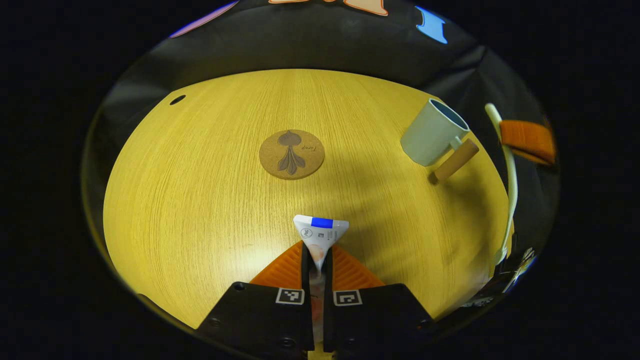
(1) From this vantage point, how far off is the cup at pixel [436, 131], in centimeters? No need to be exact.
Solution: 16 centimeters
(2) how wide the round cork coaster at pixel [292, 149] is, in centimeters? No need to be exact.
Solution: 8 centimeters
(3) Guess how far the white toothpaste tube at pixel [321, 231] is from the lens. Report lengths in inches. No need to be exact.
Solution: 5 inches
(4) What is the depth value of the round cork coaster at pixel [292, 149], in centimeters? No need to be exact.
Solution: 20 centimeters
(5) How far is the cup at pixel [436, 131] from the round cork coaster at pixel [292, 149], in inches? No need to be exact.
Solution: 8 inches
